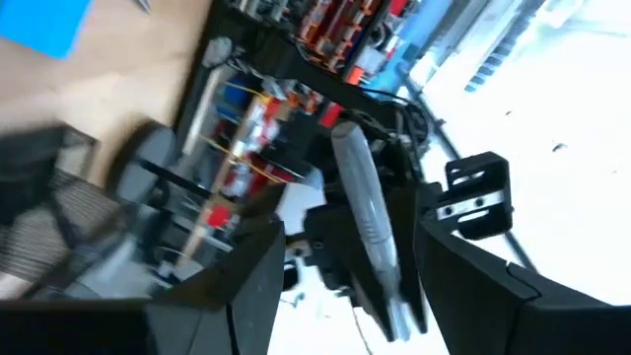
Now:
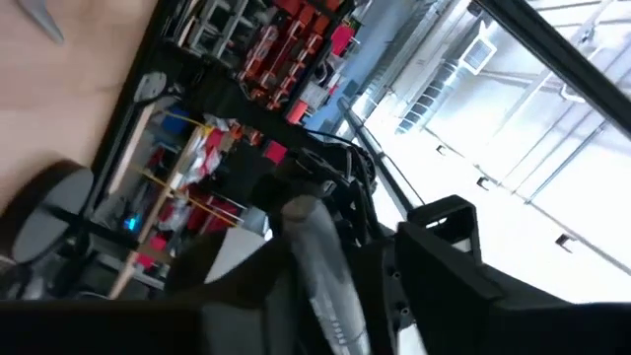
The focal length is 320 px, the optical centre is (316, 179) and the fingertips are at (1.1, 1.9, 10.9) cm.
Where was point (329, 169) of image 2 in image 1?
[378, 128]
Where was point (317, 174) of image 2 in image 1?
[367, 132]
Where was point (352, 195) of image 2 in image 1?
[397, 151]
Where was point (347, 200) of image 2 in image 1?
[393, 157]
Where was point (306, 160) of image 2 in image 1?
[356, 120]
